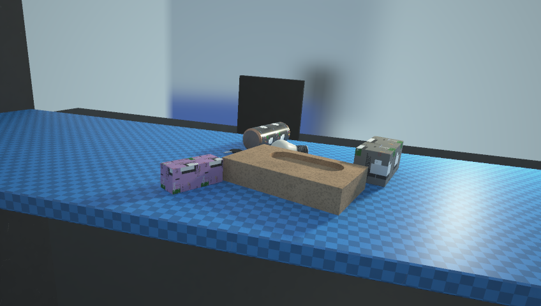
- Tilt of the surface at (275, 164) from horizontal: 0°
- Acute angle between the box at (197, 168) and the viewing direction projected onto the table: 43°
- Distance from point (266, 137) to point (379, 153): 26.0 cm
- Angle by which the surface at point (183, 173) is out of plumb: 0°
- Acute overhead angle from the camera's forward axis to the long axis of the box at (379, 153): 29°
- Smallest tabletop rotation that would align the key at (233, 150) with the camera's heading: 48°
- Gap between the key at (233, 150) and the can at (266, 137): 1.2 cm
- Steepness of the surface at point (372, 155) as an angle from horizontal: 90°
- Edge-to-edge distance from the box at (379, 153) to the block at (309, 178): 3.0 cm
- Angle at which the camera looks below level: 15°
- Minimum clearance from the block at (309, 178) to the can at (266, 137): 6.5 cm
